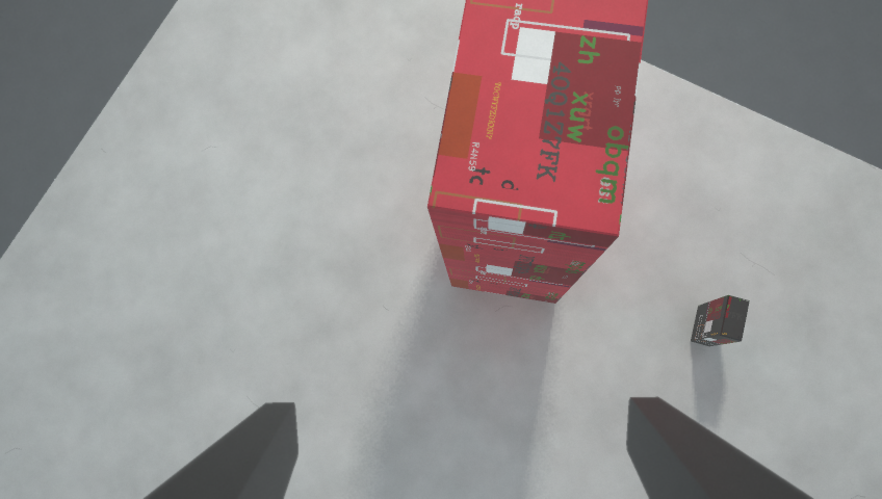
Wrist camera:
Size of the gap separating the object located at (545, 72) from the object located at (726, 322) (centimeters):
11.3 cm
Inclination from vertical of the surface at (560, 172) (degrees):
90 deg
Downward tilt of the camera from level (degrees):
78 deg
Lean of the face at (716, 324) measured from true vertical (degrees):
0 deg
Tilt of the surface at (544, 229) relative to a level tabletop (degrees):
89 deg
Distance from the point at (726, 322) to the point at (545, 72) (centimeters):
25.5 cm
